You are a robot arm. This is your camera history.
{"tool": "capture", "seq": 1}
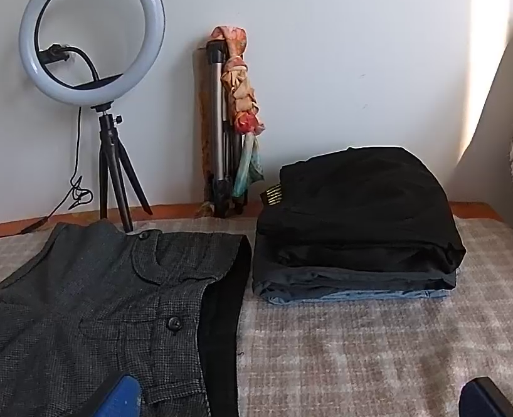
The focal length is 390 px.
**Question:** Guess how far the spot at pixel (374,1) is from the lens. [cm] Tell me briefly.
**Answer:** The depth is 57.4cm.

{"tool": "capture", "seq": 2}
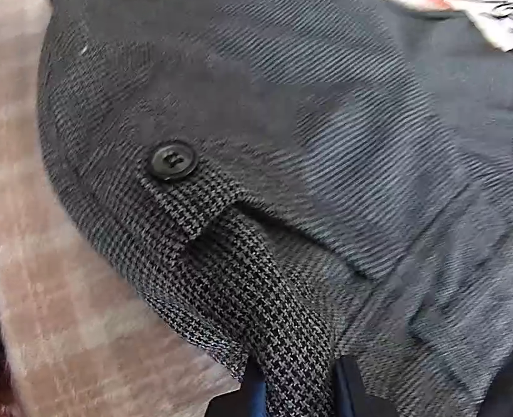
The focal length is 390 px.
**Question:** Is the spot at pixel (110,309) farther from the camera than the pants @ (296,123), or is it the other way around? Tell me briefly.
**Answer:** I'd go with the pants @ (296,123).

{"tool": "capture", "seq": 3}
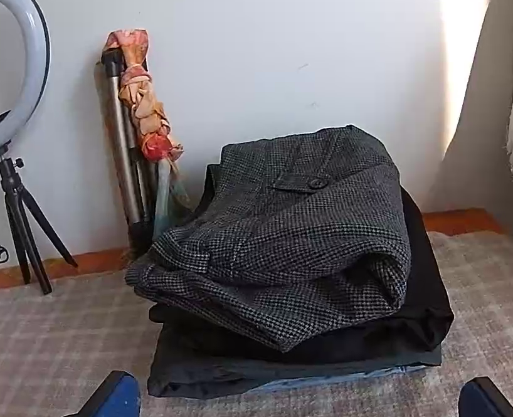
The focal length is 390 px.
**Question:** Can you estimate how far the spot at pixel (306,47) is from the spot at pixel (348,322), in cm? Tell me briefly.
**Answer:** About 38.1cm, straight-line.

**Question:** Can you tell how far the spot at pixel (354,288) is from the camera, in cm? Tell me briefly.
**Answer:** Depth: 25.4cm.

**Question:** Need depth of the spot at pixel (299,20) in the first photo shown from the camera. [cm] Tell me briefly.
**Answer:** I'd estimate 60.2cm.

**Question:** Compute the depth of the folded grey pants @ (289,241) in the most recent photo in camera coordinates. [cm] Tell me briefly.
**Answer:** The camera is 27.9cm from the folded grey pants @ (289,241) in the most recent photo.

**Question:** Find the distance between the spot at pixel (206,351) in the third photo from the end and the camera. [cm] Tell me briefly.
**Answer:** Around 37.0cm.

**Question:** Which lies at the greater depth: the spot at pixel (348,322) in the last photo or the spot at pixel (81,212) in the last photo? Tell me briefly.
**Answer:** The spot at pixel (81,212) in the last photo is further.

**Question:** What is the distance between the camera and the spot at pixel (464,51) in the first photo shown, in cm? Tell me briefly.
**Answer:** Roughly 59.0cm.

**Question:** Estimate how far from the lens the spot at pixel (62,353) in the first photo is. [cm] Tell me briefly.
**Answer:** I'd estimate 35.5cm.

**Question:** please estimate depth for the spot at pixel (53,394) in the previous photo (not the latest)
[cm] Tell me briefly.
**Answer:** It's 12.2cm away.

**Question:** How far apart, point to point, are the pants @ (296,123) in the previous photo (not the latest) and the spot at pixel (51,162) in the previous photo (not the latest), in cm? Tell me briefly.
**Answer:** Estimated: 12.1cm.

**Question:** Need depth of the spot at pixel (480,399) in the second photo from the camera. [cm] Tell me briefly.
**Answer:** Roughly 14.4cm.

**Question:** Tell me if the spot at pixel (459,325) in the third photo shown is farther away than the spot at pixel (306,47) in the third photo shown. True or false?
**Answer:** false

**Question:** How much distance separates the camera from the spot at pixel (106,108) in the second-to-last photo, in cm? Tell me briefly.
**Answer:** About 16.4cm from the camera.

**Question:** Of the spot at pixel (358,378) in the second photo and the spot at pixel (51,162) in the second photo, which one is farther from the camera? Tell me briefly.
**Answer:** The spot at pixel (51,162) in the second photo is the farther one.

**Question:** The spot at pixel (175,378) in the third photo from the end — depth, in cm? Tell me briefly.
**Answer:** Its depth is about 33.1cm.

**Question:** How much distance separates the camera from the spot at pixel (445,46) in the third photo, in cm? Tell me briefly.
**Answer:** Roughly 47.2cm from the viewpoint.

